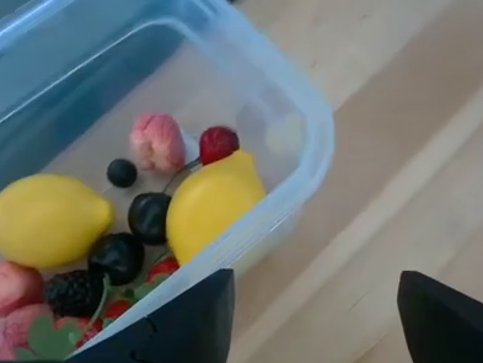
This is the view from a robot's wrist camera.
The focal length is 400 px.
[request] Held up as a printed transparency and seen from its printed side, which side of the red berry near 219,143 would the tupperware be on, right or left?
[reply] left
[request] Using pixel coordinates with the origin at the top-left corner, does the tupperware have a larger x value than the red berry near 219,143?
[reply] no
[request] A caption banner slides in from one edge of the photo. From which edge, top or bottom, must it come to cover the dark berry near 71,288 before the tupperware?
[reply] bottom
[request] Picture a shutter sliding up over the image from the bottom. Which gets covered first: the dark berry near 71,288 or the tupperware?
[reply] the dark berry
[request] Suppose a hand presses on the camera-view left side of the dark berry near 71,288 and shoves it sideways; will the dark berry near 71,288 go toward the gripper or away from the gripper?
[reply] toward the gripper
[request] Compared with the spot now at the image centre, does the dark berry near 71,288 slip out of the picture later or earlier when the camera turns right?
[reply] earlier
